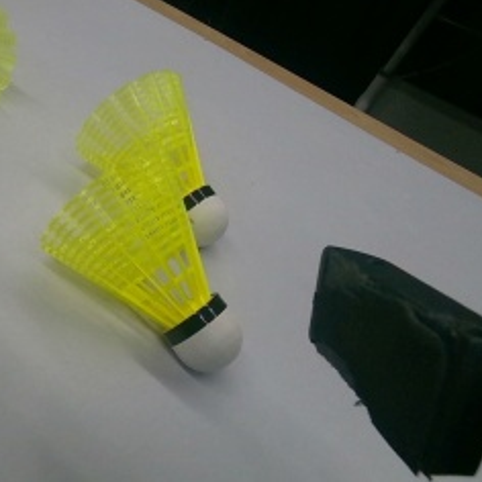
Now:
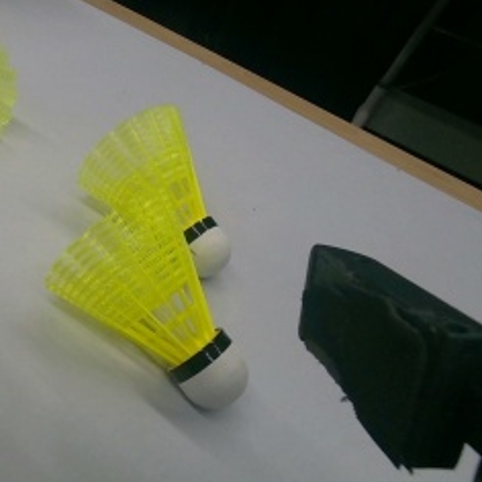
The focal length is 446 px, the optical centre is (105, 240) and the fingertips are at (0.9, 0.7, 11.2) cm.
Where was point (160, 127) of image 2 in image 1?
[161, 92]
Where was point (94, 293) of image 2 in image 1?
[91, 253]
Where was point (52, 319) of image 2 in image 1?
[46, 282]
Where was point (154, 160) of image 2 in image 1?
[153, 126]
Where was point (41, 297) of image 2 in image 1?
[37, 260]
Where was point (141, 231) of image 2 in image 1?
[140, 190]
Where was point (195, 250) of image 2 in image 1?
[193, 217]
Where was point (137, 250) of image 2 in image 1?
[135, 209]
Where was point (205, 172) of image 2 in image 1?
[204, 144]
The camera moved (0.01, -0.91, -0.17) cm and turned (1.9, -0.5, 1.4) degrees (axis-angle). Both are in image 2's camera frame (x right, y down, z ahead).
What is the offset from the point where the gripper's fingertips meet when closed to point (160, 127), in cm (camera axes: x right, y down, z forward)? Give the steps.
Same point in image 1: (161, 92)
Lens distortion: small
Corrected for the turn = (161, 92) rotated by (-1.9, 0.5, -1.4) degrees = (161, 107)
Parallax in y = 107 − 127 = -20 px
Pixels from centre = 107 − 240 = -133 px
Depth = (focal length × move down − pixels from centre × move ahead) ÷ parallax = (446 × (-0.91) − (-133) × (-0.17)) ÷ (-20) = (-405.86 − 22.61) ÷ (-20) = -428.47 ÷ (-20) = 21.4 cm
Right of the camera = (x − centre x) × depth ÷ focal length = (160 − 105) × 21.4 ÷ 446 = 2.6 cm
Down from the camera = (y − centre y) × depth ÷ focal length = (127 − 240) × 21.4 ÷ 446 = -5.4 cm
Offset = (right, down, depth) − fingertips = (2.6, -5.4, 21.4) − (0.9, 0.7, 11.2) = (1.7, -6.1, 10.2) cm
Between the fingers? no
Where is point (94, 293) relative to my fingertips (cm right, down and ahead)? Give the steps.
Same point in image 1: (91, 253)
Lens distortion: small
Corrected for the turn = (91, 253) rotated by (-1.9, 0.5, -1.4) degrees = (95, 268)
Parallax in y = 268 − 293 = -25 px
Pixels from centre = 268 − 240 = 28 px
Depth = (focal length × move down − pixels from centre × move ahead) ÷ parallax = (446 × (-0.91) − 28 × (-0.17)) ÷ (-25) = (-405.86 − (-4.76)) ÷ (-25) = -401.1 ÷ (-25) = 16.0 cm
Right of the camera = (x − centre x) × depth ÷ focal length = (94 − 105) × 16.0 ÷ 446 = -0.4 cm
Down from the camera = (y − centre y) × depth ÷ focal length = (293 − 240) × 16.0 ÷ 446 = 1.9 cm
Offset = (right, down, depth) − fingertips = (-0.4, 1.9, 16.0) − (0.9, 0.7, 11.2) = (-1.3, 1.2, 4.8) cm
Between the fingers? no
